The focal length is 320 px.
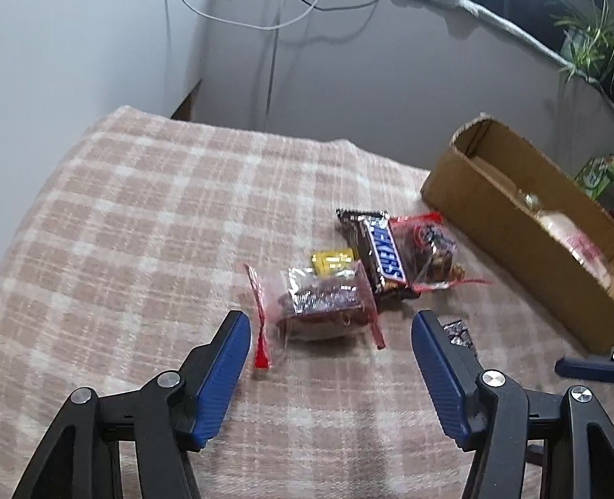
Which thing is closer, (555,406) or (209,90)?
(555,406)

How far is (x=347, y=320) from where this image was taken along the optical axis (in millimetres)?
162

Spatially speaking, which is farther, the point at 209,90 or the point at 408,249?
the point at 209,90

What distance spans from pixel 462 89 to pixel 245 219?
0.63m

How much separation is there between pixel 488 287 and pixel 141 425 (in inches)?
10.05

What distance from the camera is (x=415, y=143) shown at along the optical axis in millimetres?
715

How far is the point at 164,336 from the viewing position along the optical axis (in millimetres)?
157

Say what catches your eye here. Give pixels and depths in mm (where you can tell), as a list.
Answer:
- plant [591,33]
- pink checked tablecloth [129,220]: 194 mm
- small yellow packet [331,261]: 210 mm

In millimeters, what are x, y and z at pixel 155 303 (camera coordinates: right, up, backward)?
(-87, -31, -167)

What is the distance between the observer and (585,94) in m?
0.52

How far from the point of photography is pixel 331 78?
1.977ft

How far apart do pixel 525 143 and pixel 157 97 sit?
0.51 meters

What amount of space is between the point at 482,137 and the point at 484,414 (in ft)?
1.23

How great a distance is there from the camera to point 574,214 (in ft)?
0.96

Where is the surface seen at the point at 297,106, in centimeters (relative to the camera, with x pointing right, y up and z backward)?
(-2.5, 31.5, -66.0)

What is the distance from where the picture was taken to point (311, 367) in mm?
166

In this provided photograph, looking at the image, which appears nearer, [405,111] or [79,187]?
[79,187]

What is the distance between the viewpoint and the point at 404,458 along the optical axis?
13.9 cm
